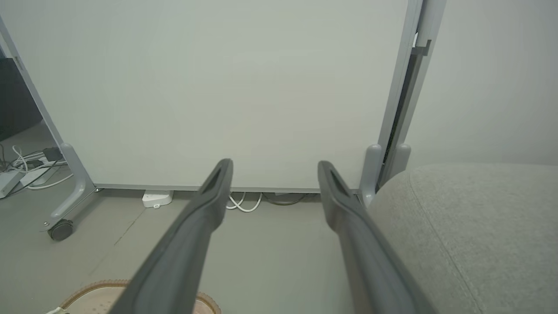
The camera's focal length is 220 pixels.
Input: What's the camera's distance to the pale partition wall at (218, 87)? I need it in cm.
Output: 52.7cm.
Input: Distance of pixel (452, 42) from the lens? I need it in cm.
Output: 44.1cm.
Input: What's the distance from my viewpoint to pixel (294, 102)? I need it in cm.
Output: 53.6cm.
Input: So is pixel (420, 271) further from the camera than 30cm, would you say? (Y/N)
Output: N.
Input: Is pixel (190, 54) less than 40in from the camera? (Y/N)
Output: Y.
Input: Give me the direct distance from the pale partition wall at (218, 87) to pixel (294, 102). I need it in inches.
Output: 7.6in.
